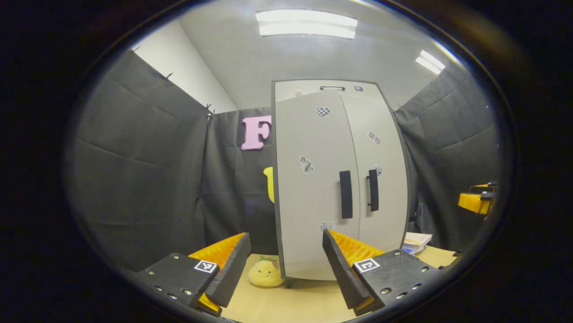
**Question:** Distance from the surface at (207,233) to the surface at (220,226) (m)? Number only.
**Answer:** 0.138

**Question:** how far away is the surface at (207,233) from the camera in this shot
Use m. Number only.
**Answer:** 0.796

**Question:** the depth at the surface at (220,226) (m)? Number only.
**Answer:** 0.808

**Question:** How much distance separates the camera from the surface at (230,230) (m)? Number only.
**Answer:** 0.804

